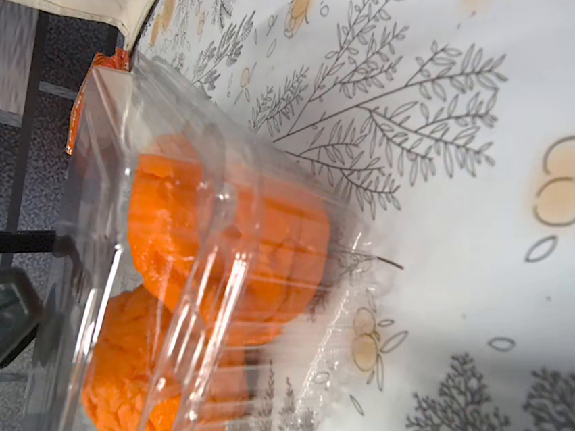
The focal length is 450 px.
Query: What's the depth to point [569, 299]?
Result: Maybe 8.7 cm.
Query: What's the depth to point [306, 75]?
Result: Maybe 17.9 cm.
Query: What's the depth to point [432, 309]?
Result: Maybe 11.2 cm.
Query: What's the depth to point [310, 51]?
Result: Maybe 17.9 cm.
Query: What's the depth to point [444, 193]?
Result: Maybe 11.5 cm.
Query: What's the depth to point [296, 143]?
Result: Maybe 17.8 cm.
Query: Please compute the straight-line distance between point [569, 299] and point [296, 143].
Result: Around 11.0 cm.
